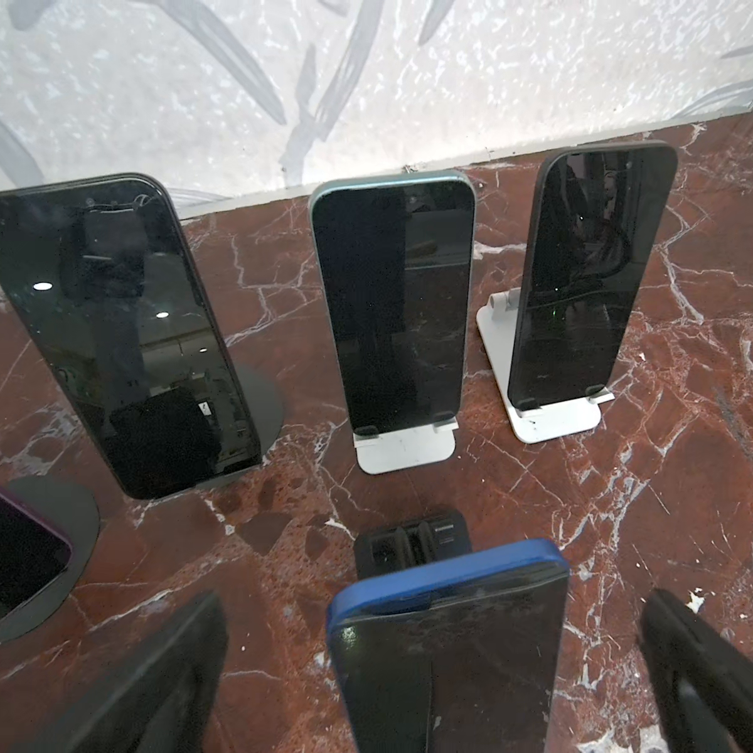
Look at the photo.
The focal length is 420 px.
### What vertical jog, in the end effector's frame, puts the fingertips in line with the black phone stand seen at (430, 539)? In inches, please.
down 3.8

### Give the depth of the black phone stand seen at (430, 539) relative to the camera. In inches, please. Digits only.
9.3

